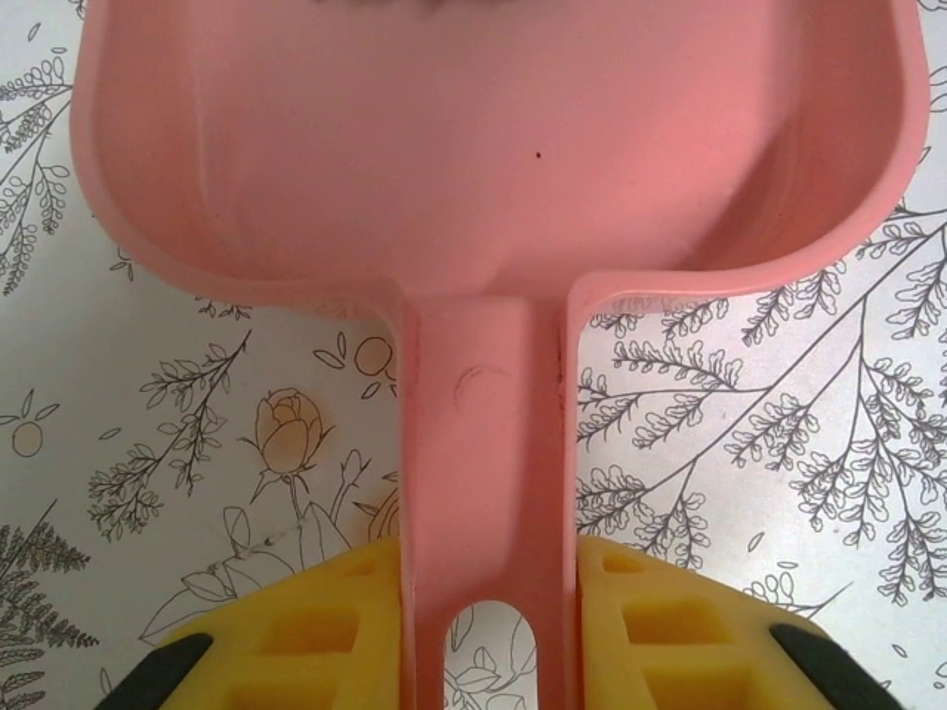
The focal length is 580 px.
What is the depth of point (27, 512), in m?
0.137
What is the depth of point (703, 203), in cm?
11.7
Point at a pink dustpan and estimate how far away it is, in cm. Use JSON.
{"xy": [481, 170], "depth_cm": 11.9}
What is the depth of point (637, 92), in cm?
11.8
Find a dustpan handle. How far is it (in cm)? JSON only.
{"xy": [489, 528], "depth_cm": 7.8}
